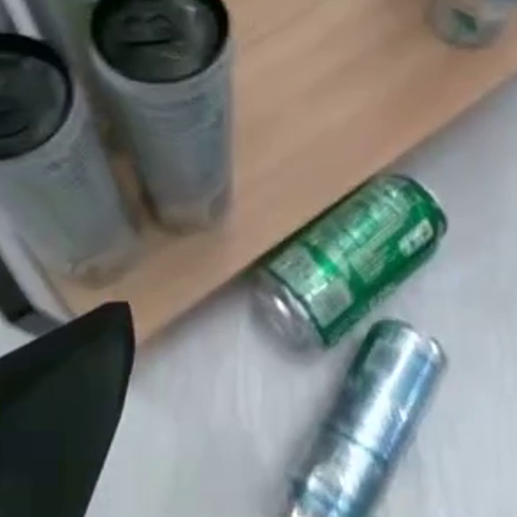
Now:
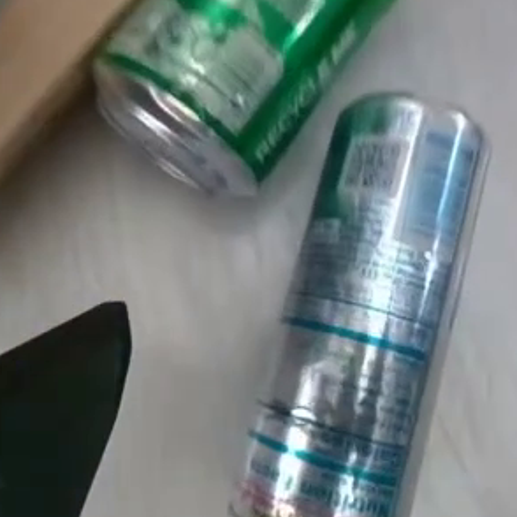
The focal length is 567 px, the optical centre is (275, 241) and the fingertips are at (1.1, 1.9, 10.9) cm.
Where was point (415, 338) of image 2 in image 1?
[386, 453]
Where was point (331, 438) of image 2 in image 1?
[332, 491]
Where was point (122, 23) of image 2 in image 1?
[277, 255]
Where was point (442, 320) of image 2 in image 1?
[400, 449]
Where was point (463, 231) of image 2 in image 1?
[422, 406]
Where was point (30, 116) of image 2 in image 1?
[221, 286]
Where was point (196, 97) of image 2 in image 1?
[310, 305]
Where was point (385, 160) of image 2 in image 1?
[391, 357]
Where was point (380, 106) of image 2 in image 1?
[396, 329]
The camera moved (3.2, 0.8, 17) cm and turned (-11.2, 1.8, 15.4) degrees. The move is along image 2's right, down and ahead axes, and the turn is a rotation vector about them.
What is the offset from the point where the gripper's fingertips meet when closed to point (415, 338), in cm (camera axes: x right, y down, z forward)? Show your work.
Same point in image 1: (386, 453)
Lens distortion: small
With the camera's turn undone = (386, 453) rotated by (11.2, -1.8, -15.4) degrees = (398, 302)
Parallax in y = 302 - 338 = -36 px
Pixels from centre = 302 - 241 = 61 px
Depth = (focal length * move down - pixels from centre * move ahead) / parallax = (567 * 0.8 - 61 * 17) / (-36) = (453.6 - 1037) / (-36) = -583.4 / (-36) = 16.2 cm
Right of the camera = (x - centre x) * depth / focal length = (415 - 275) * 16.2 / 567 = 4.0 cm
Down from the camera = (y - centre y) * depth / focal length = (338 - 241) * 16.2 / 567 = 2.8 cm
Offset = (right, down, depth) - fingertips = (4.0, 2.8, 16.2) - (1.1, 1.9, 10.9) = (2.9, 0.9, 5.3) cm
Is that point where the fingertips would close? no
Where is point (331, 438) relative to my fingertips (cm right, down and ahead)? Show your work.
Same point in image 1: (332, 491)
Lens distortion: small
With the camera's turn undone = (332, 491) rotated by (11.2, -1.8, -15.4) degrees = (357, 348)
Parallax in y = 348 - 438 = -90 px
Pixels from centre = 348 - 241 = 107 px
Depth = (focal length * move down - pixels from centre * move ahead) / parallax = (567 * 0.8 - 107 * 17) / (-90) = (453.6 - 1819) / (-90) = -1365.4 / (-90) = 15.2 cm
Right of the camera = (x - centre x) * depth / focal length = (331 - 275) * 15.2 / 567 = 1.5 cm
Down from the camera = (y - centre y) * depth / focal length = (438 - 241) * 15.2 / 567 = 5.3 cm
Offset = (right, down, depth) - fingertips = (1.5, 5.3, 15.2) - (1.1, 1.9, 10.9) = (0.4, 3.4, 4.3) cm
Is that point where the fingertips would close? no
